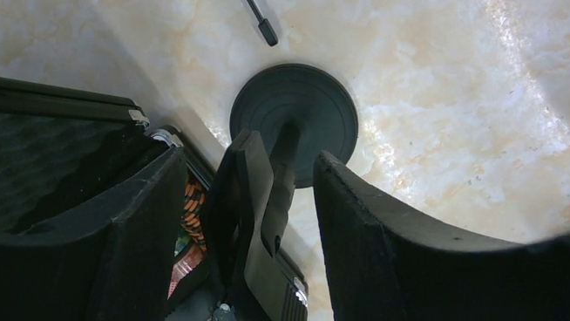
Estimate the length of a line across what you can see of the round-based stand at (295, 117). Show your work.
Physical span ≈ 10.4 cm
Edges: (250, 81), (347, 159)
Apparent span = √((347 - 250)² + (159 - 81)²) = 124 px
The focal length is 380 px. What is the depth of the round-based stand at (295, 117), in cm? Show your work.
Distance = focal length · physical span / apparent span = 380 · 10.4 / 124 = 31.9 cm
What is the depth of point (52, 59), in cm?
36.7
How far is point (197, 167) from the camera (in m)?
0.330
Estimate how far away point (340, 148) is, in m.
0.317
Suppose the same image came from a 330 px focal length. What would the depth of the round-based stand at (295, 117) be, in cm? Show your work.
Distance = focal length · physical span / apparent span = 330 · 10.4 / 124 = 27.7 cm
